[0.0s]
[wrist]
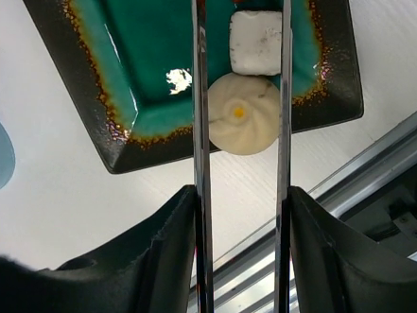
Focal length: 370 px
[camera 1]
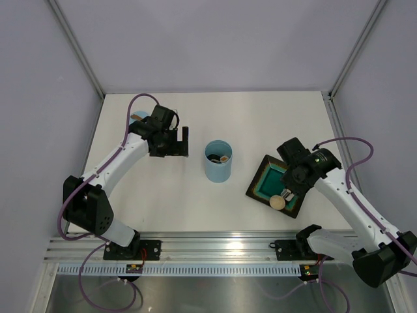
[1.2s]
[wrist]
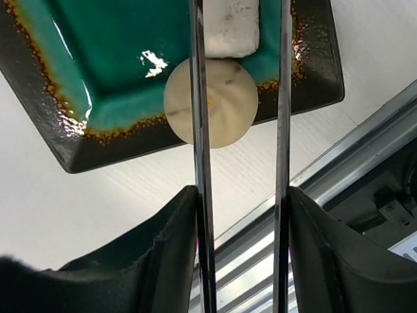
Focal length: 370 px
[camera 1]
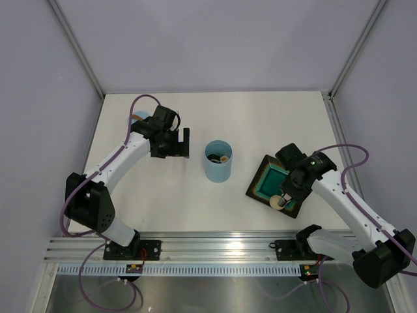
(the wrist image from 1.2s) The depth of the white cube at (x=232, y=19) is 8.1 in.
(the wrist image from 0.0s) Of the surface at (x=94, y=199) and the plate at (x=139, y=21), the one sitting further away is the surface at (x=94, y=199).
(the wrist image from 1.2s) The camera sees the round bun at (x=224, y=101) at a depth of 8.4 in.
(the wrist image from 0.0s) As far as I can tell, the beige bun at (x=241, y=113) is 9.5 in from the camera.
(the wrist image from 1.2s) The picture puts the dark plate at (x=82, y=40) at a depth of 9.7 in.
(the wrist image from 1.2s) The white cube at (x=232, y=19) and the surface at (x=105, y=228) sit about 8.8 in from each other.
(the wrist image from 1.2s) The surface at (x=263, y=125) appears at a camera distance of 10.7 in.
